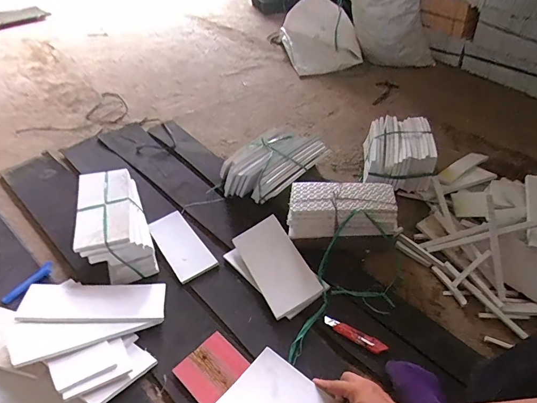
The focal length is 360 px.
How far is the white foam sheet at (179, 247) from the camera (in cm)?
102.7
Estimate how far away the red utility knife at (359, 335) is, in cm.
86.3
